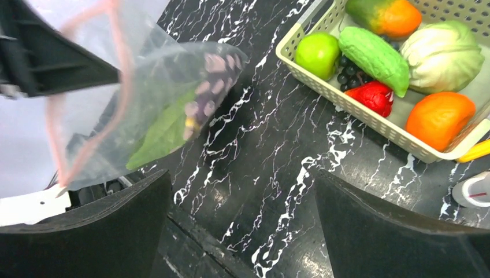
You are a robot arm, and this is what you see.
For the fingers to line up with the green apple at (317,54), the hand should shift 0.119 m right.
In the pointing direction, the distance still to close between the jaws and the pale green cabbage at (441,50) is 0.199 m.
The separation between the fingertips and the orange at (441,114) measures 0.288 m.
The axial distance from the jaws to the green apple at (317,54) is 0.273 m.
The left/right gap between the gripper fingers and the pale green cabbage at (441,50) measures 0.248 m right.
